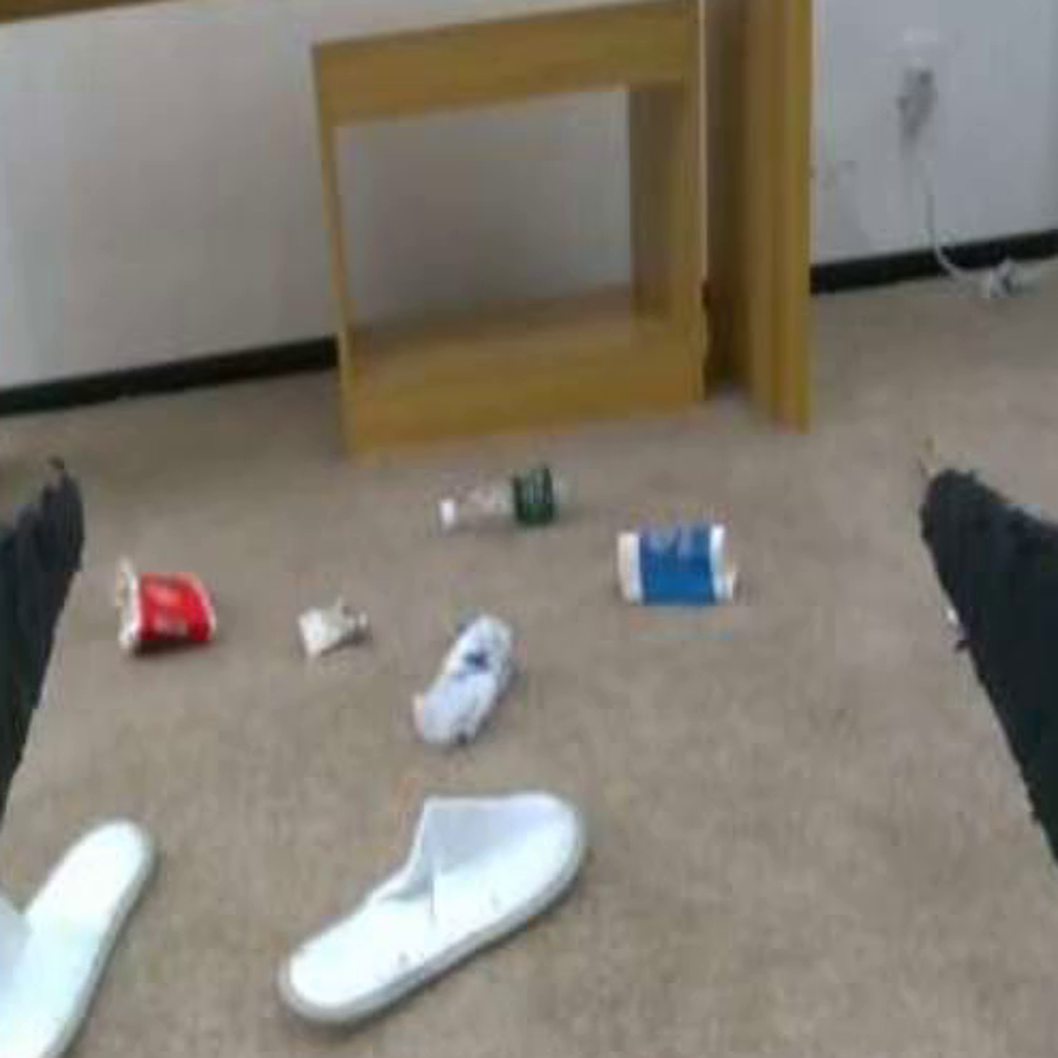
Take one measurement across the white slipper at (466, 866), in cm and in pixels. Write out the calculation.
Physical size: about 24.5 cm
Edge pixels: (281, 978), (570, 805)
Apparent size = sqrt((570 - 281)^2 + (978 - 805)^2) = 337 px
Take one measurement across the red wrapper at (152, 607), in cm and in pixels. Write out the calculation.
Physical size: about 10.6 cm
Edge pixels: (118, 607), (210, 607)
Apparent size = 210 - 118 = 92 px
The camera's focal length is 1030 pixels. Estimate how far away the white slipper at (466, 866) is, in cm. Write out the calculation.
Depth = focal length * physical size / apparent size = 1030 * 24.5 / 337 = 74.9 cm
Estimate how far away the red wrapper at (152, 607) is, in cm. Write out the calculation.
Depth = focal length * physical size / apparent size = 1030 * 10.6 / 92 = 118.7 cm
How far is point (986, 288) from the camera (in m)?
1.952
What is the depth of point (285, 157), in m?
1.985
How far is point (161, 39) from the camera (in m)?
1.926
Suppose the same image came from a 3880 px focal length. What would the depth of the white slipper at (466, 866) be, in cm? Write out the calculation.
Depth = focal length * physical size / apparent size = 3880 * 24.5 / 337 = 282.1 cm
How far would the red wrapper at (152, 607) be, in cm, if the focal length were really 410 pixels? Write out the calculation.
Depth = focal length * physical size / apparent size = 410 * 10.6 / 92 = 47.2 cm
